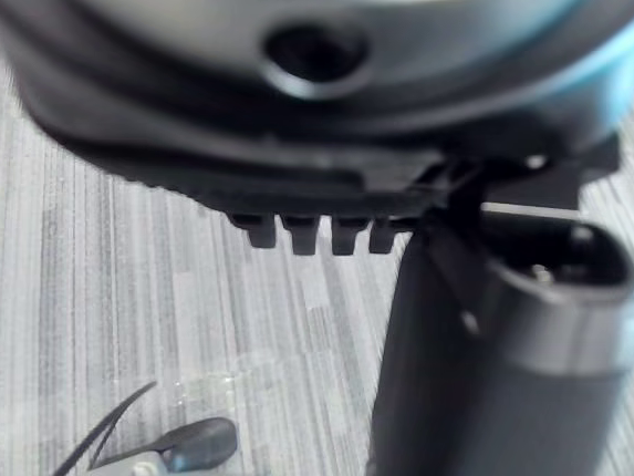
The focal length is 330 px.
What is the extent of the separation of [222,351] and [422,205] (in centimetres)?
57.4

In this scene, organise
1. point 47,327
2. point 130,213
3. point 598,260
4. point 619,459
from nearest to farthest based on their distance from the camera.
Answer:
point 598,260
point 47,327
point 130,213
point 619,459

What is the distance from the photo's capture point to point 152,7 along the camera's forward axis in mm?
42

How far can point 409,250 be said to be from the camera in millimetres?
57

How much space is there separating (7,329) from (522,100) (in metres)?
0.692

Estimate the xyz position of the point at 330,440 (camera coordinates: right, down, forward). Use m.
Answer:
(0.023, 0.365, 0.565)

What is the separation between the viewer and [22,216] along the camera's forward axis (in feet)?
1.856

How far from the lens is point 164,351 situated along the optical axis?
546 mm

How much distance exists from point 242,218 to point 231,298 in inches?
20.79

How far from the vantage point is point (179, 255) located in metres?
0.603

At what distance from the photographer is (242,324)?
1.935ft

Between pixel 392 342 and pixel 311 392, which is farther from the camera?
pixel 311 392

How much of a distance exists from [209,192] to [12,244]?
0.666 meters

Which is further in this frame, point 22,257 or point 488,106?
point 22,257

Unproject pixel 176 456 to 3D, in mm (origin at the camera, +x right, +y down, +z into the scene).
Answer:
(-193, 301, 441)

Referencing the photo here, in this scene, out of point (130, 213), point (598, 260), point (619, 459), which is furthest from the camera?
point (619, 459)

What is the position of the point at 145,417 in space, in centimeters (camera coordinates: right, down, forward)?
(-26.6, 28.1, 50.9)

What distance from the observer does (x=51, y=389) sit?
1.624ft

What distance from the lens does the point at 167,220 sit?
61.8cm

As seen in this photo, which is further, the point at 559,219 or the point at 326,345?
the point at 326,345

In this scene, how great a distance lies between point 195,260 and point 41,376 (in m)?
0.274

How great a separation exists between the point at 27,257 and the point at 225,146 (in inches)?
26.33

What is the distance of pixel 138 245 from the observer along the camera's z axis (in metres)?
0.592
